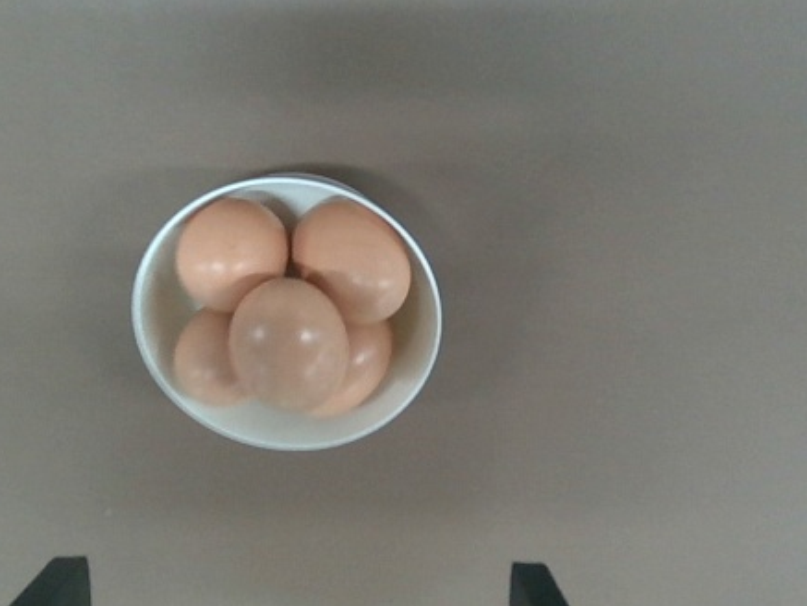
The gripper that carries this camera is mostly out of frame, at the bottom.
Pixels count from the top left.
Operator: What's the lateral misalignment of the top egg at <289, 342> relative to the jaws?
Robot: left 11 mm
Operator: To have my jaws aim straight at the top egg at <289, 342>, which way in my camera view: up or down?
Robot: up
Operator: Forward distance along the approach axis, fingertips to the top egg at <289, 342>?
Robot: about 95 mm
